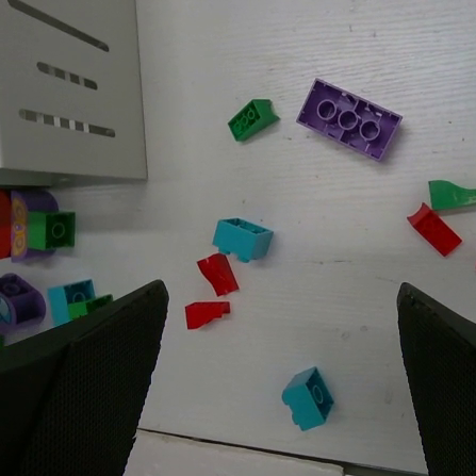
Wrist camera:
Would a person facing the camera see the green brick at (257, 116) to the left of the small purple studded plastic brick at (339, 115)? no
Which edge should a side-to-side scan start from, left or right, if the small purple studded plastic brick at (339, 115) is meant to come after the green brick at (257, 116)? left
